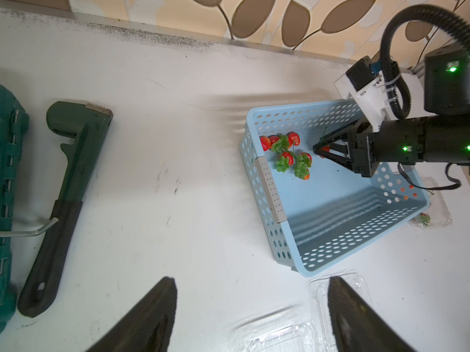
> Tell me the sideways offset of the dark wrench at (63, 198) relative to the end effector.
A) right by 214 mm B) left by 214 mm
B
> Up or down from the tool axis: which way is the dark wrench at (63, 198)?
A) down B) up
A
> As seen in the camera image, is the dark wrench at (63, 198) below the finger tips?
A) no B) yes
A
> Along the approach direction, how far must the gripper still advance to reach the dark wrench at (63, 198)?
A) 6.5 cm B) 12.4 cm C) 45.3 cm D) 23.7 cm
B
